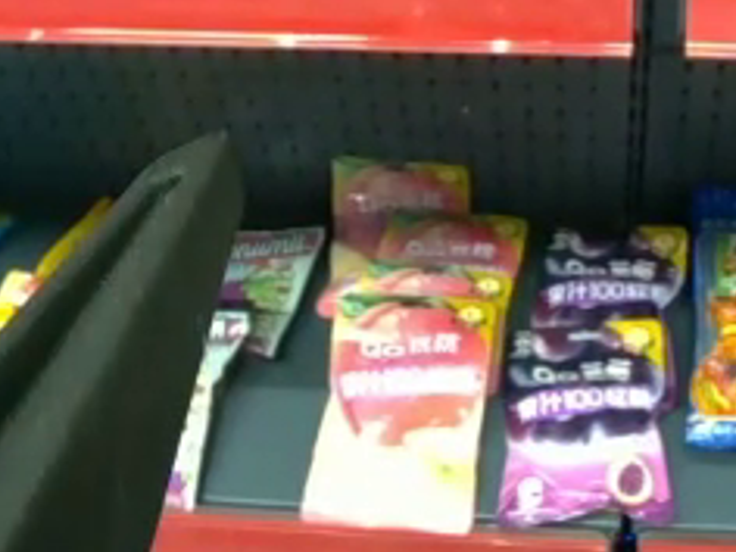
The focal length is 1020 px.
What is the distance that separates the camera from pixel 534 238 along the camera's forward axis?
80.2cm

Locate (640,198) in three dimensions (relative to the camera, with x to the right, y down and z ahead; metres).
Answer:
(0.220, -0.062, 0.801)

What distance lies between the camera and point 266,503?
69.5 centimetres

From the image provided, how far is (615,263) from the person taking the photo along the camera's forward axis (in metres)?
0.754

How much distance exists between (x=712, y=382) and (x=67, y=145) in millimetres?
560

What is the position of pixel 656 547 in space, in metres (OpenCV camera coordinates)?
(0.180, 0.168, 0.625)

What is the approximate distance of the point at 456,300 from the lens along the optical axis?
737 millimetres

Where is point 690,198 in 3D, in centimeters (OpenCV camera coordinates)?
(25.8, -6.2, 78.9)

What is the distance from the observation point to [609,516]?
24.81 inches

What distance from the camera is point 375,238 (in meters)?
0.808

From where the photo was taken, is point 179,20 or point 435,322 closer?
point 179,20

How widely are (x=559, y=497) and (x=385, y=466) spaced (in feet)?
0.379

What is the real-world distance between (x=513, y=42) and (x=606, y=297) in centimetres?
40.3

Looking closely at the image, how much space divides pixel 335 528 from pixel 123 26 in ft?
1.239

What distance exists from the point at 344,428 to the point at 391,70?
0.271 meters

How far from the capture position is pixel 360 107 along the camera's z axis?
81.2 cm

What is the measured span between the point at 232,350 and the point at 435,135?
0.740 ft

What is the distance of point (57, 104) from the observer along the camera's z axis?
878 mm

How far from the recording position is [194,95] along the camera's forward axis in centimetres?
84.0

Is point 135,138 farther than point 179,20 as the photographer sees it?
Yes
